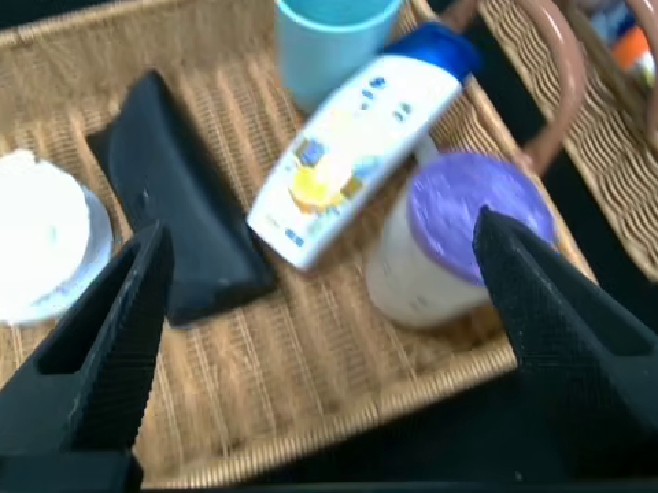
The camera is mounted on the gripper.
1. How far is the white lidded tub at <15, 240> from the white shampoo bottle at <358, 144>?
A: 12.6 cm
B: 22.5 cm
B: 22.5 cm
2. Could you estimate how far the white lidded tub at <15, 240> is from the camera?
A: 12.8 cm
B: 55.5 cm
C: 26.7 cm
C: 26.7 cm
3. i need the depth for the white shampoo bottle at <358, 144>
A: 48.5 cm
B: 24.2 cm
B: 24.2 cm
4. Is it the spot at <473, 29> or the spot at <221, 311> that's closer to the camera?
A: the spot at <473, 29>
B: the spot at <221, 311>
B: the spot at <221, 311>
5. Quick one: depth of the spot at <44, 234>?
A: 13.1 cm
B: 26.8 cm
B: 26.8 cm
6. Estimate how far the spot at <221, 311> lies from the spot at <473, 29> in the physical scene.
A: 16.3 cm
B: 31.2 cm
B: 31.2 cm
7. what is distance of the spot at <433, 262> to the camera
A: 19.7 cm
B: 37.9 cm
A: 19.7 cm
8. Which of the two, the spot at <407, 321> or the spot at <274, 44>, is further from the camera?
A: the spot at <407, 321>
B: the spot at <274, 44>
B: the spot at <274, 44>
